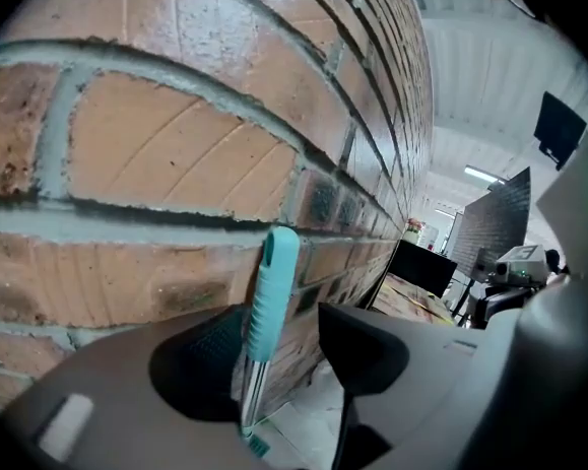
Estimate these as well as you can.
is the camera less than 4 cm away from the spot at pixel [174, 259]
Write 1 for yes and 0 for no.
0
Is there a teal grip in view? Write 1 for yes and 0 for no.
1
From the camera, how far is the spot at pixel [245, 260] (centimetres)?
9.4
